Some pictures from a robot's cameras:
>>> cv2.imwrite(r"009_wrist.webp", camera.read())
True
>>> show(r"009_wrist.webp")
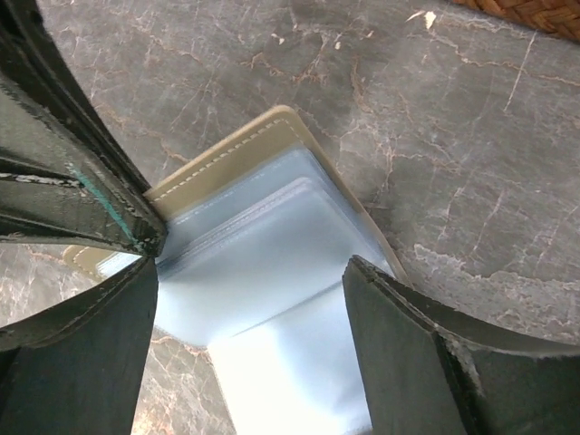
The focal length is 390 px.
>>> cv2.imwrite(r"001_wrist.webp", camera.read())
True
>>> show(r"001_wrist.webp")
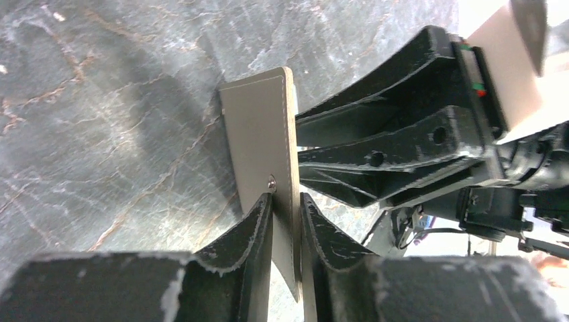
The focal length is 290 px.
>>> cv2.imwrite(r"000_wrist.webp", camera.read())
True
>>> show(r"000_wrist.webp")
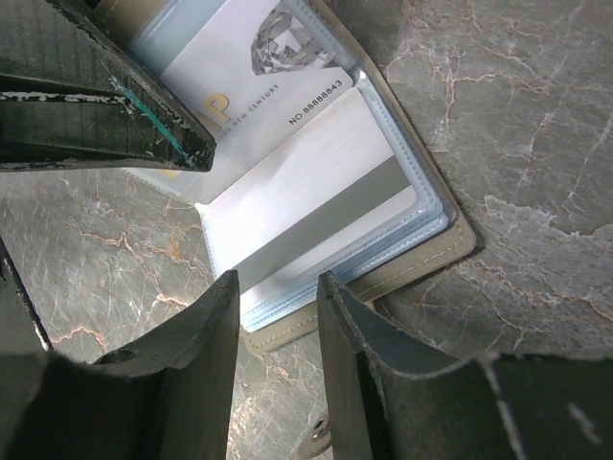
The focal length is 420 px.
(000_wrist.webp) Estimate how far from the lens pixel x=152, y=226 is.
22.5 centimeters.
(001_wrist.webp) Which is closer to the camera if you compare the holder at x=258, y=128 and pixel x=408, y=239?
The holder at x=258, y=128.
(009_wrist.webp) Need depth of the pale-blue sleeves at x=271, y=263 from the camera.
14.5 centimeters.
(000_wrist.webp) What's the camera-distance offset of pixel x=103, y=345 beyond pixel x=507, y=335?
11.4 centimeters.
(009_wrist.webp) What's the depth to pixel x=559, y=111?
16.3 centimeters.
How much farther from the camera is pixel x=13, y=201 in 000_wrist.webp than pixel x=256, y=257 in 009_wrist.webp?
17.6 centimeters.
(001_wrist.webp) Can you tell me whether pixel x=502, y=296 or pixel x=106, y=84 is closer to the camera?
Pixel x=502, y=296.
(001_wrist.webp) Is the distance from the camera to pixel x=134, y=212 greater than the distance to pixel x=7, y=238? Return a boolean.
True
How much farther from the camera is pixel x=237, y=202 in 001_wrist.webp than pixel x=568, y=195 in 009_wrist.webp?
5.1 centimeters.
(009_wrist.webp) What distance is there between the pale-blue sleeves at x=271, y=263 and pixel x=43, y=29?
10.8 centimeters.
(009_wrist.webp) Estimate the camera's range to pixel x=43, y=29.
11.7 centimeters.
